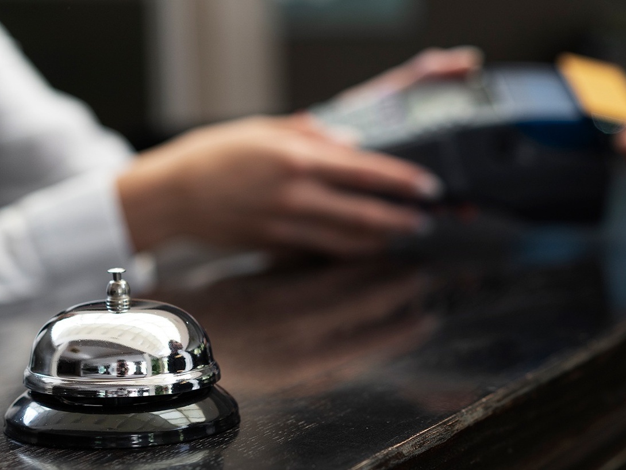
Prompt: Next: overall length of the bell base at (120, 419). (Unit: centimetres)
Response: close to 7.8 centimetres

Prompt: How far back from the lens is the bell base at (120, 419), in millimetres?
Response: Roughly 415 millimetres.

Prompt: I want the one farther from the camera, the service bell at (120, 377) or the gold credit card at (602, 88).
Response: The gold credit card is further away.

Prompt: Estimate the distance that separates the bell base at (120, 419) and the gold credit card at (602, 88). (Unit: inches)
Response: Approximately 18.8 inches.

